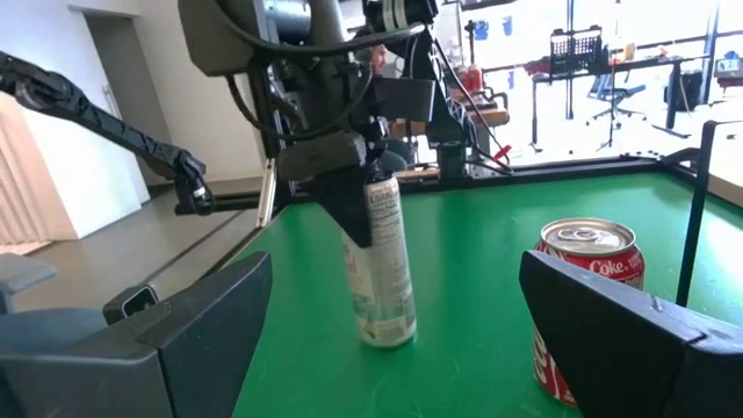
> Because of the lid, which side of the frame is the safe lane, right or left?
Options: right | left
left
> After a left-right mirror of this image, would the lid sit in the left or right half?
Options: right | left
left
